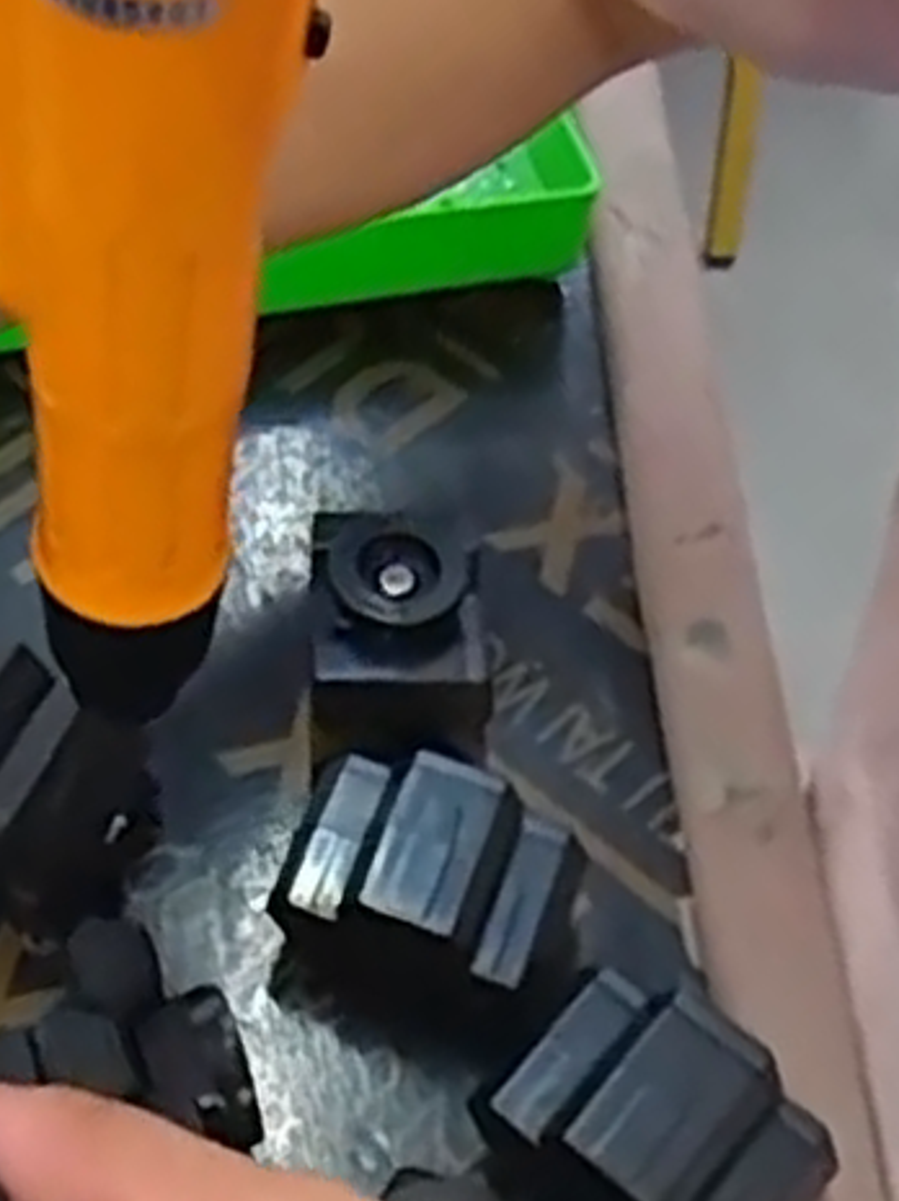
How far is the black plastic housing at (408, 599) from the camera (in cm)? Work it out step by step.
Edges: (389, 513), (389, 687)
Actual size ≈ 4.2 cm
Size in pixels = 687 - 513 = 174 px
Focal length ≈ 1710 px
Depth = focal length × actual size / size in pixels = 1710 × 4.2 / 174 = 41.3 cm
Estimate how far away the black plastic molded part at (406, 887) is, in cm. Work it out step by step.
Edges: (304, 817), (562, 928)
Actual size ≈ 6.0 cm
Size in pixels = √((562 - 304)² + (928 - 817)²) = 281 px
Depth = focal length × actual size / size in pixels = 1710 × 6.0 / 281 = 36.5 cm
